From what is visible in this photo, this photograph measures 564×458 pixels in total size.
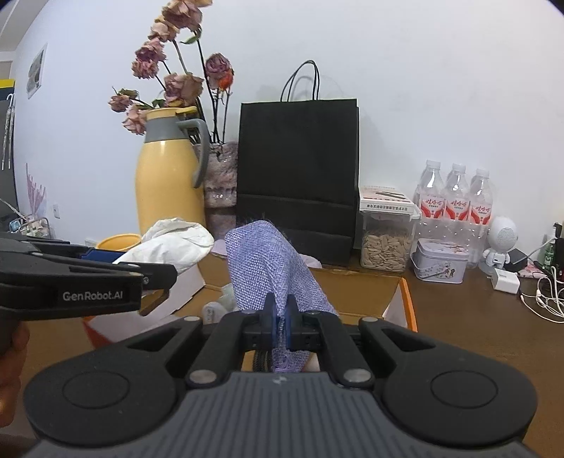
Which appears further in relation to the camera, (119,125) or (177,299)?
(119,125)

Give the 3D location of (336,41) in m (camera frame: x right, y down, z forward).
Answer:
(0.129, -0.456, 0.484)

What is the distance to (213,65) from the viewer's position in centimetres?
41.3

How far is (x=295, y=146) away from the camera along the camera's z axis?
1.625 ft

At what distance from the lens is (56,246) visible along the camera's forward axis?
0.478 feet

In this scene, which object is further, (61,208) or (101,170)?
(61,208)

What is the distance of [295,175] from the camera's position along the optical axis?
1.682ft

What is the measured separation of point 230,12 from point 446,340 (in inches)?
34.77

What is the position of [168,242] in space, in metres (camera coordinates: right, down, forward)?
(-0.090, 0.006, 0.197)

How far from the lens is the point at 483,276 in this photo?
449 millimetres

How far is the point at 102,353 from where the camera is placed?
5.4cm

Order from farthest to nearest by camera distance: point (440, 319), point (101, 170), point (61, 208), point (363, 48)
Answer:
point (61, 208)
point (101, 170)
point (363, 48)
point (440, 319)

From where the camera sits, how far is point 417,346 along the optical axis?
6.8 cm

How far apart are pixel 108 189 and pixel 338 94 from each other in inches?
35.92

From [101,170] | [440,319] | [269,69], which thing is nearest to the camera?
[440,319]

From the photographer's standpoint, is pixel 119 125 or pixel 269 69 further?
pixel 119 125

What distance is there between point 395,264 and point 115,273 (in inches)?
19.08

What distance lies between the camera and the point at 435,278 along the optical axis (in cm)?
44.3

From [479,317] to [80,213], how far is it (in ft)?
4.96

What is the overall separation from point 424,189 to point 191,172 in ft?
1.54

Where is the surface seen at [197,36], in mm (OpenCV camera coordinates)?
(-144, -344, 340)

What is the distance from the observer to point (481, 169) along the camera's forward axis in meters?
0.44

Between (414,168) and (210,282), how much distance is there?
487mm
